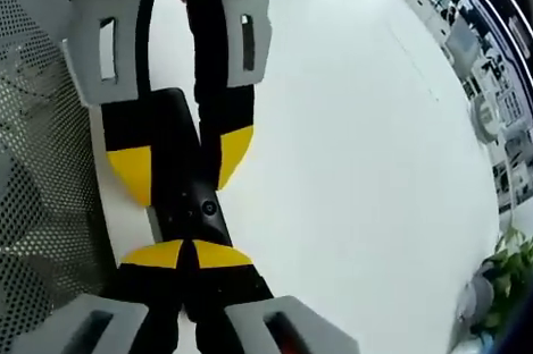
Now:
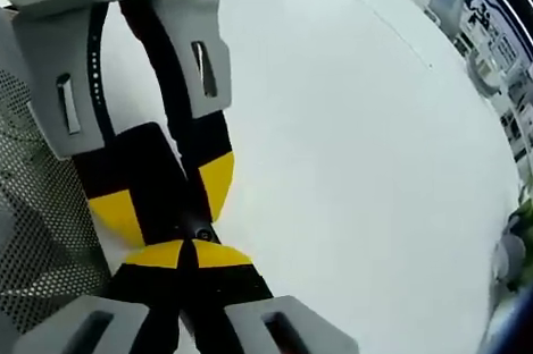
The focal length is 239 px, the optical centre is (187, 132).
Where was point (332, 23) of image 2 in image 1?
[352, 36]
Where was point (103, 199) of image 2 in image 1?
[123, 152]
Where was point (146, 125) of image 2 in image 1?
[170, 89]
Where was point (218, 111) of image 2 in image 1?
[250, 85]
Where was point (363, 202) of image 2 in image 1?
[355, 207]
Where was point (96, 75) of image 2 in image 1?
[144, 26]
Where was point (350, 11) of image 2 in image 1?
[371, 29]
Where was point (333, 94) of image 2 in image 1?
[344, 102]
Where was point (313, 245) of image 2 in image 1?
[305, 238]
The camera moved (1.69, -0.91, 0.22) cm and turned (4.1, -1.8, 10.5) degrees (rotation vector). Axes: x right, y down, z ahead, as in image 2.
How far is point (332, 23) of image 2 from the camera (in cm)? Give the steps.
In image 1: (352, 36)
Lens distortion: too large to triangulate
Depth ~ 28.6 cm
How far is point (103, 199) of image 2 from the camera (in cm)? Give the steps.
In image 1: (123, 152)
Lens distortion: too large to triangulate
Depth ~ 10.5 cm
